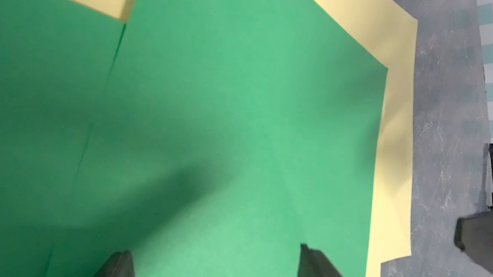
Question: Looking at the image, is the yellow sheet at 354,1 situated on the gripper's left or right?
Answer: I'm going with right.

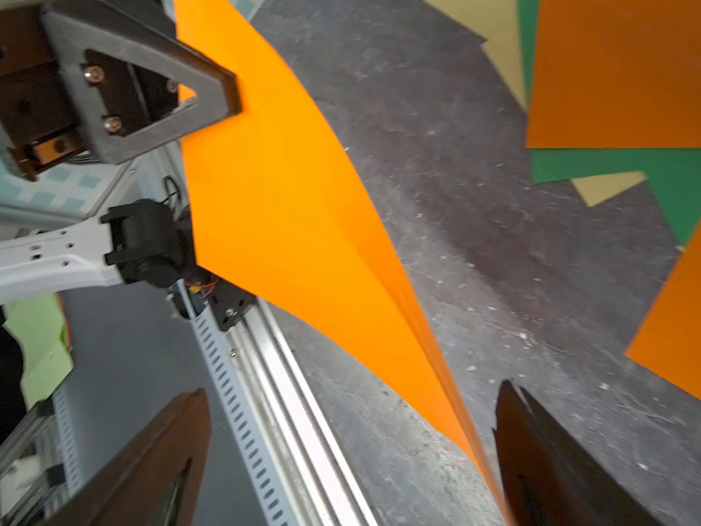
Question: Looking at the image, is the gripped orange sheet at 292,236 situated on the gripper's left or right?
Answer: I'm going with left.

